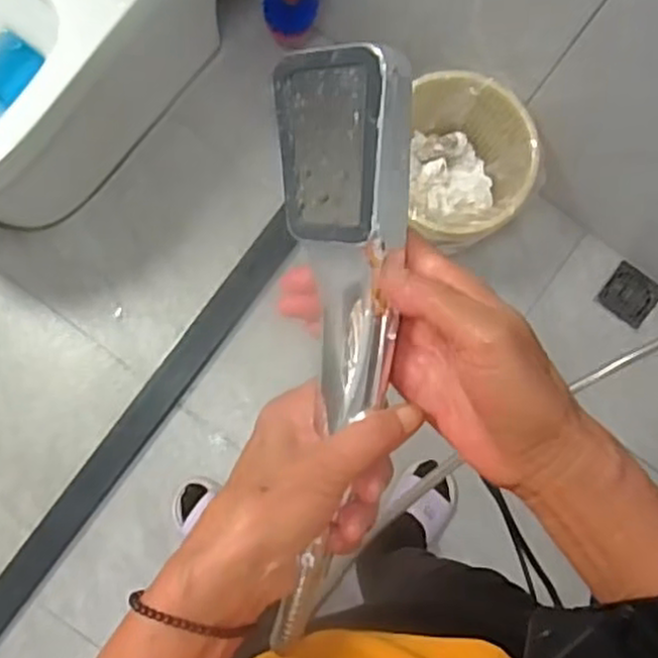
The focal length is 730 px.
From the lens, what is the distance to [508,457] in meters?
0.306

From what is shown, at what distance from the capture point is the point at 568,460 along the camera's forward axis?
0.967 ft

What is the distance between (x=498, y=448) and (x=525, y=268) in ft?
3.558

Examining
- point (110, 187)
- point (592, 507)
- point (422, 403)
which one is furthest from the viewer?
point (110, 187)

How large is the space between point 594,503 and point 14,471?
1.173m

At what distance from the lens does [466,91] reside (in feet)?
3.707

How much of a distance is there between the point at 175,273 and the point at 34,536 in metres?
0.516

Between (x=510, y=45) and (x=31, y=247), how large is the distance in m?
0.879

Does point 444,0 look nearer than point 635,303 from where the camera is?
Yes

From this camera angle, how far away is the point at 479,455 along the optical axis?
322 mm

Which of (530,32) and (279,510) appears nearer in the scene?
(279,510)

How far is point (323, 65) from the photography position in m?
0.294

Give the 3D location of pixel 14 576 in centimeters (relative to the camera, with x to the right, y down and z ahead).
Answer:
(-53.0, 41.9, 120.4)

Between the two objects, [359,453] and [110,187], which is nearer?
[359,453]

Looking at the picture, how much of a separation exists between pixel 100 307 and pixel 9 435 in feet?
0.892

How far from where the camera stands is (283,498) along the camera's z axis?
0.987ft

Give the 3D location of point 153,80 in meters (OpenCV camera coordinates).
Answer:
(-0.311, -0.440, 1.303)

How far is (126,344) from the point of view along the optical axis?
1.284 metres

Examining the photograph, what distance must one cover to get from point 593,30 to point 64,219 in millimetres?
914

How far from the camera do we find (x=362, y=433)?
317 millimetres

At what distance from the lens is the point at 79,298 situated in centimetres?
130.2

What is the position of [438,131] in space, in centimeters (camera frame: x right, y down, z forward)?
(18.1, -32.5, 121.6)

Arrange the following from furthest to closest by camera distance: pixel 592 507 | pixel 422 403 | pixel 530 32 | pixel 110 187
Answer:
pixel 110 187 > pixel 530 32 > pixel 422 403 > pixel 592 507
